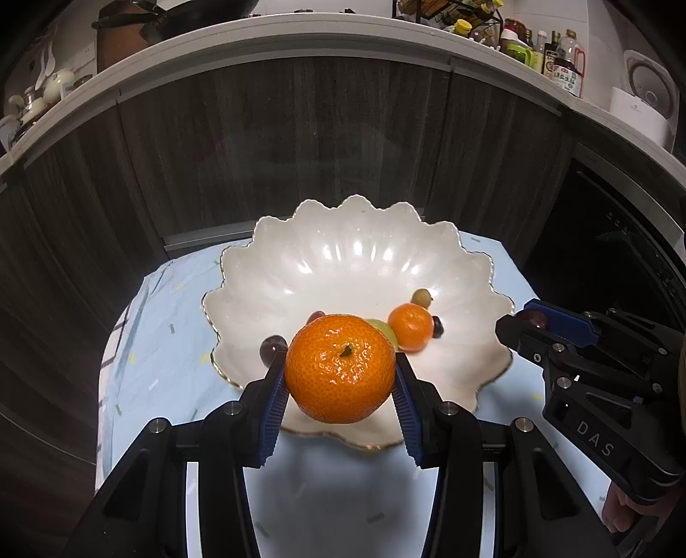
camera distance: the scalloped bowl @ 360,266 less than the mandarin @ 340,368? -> No.
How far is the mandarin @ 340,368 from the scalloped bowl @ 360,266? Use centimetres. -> The 3D distance between the mandarin @ 340,368 and the scalloped bowl @ 360,266 comes to 24.3 cm.
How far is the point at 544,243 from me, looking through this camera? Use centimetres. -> The camera sees the point at 544,243 at a depth of 59.7 cm.
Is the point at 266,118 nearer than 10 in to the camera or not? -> No.
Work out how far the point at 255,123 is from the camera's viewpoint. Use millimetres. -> The z-distance from the camera to the point at 255,123 is 356 mm.
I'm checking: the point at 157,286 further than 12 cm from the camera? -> Yes.
